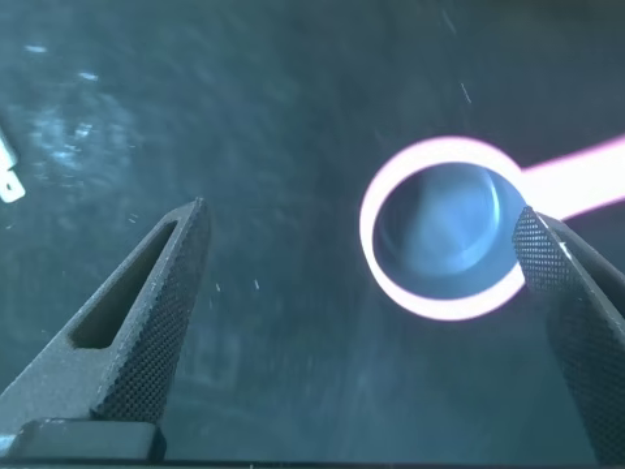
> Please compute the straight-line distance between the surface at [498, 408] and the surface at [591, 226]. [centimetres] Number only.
13.9
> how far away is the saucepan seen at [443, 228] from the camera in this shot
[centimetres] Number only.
26.5
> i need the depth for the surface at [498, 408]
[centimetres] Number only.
28.9
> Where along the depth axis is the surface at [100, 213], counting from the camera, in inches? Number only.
12.1
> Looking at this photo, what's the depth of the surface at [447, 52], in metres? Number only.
0.238
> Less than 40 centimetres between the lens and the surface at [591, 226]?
yes
